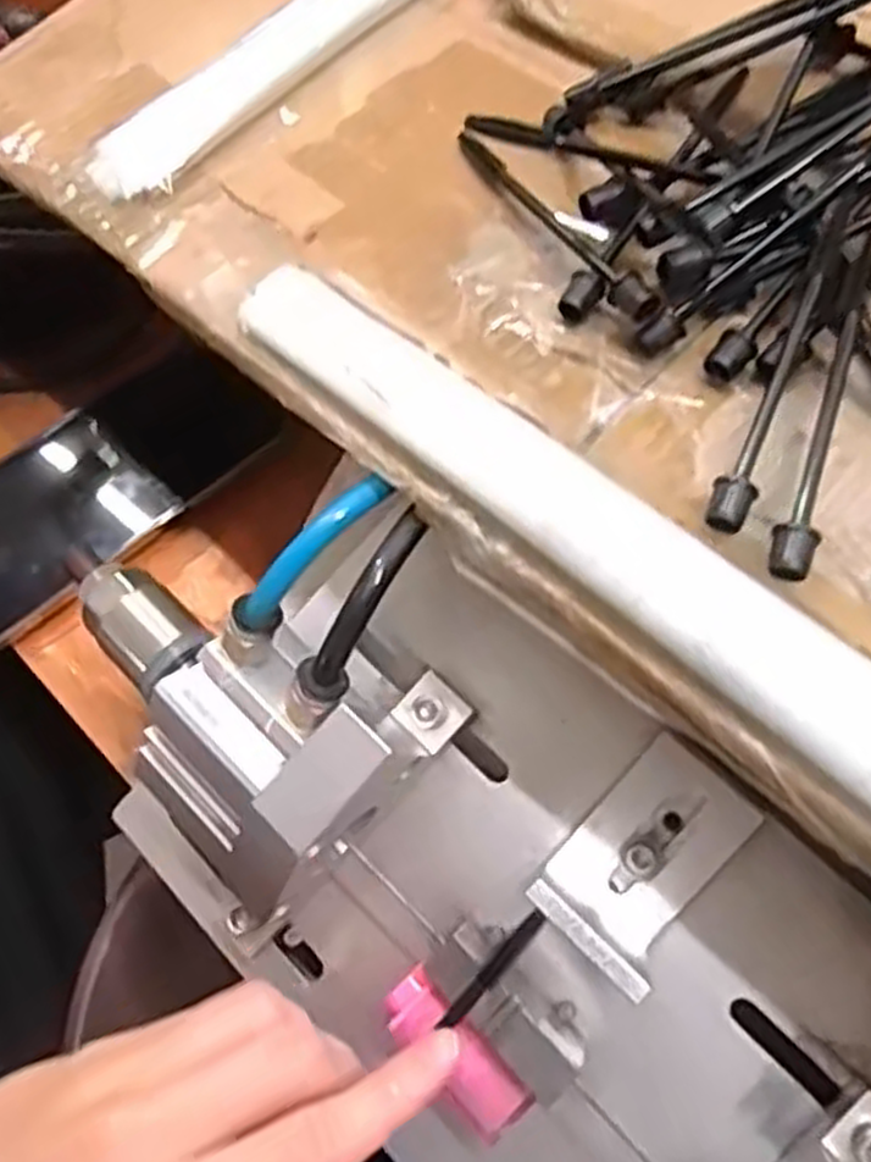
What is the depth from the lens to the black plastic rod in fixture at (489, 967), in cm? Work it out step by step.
Opposite edges: (541, 911), (443, 1028)
True size parallel to the image plane ≈ 4.0 cm
Size in the image = sqrt((541 - 443)^2 + (1028 - 911)^2) = 153 px
Focal length ≈ 930 px
Distance from the camera = focal length * true size / size in the image = 930 * 4.0 / 153 = 24.3 cm
